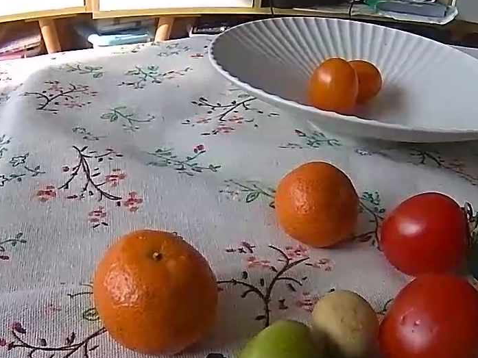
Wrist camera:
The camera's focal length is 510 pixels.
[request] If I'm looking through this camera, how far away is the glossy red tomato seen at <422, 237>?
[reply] 194 millimeters
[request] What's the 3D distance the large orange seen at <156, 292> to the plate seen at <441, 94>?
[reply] 271 millimeters
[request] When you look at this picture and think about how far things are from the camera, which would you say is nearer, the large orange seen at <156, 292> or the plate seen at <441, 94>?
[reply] the large orange
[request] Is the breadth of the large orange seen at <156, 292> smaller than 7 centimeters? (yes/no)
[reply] yes
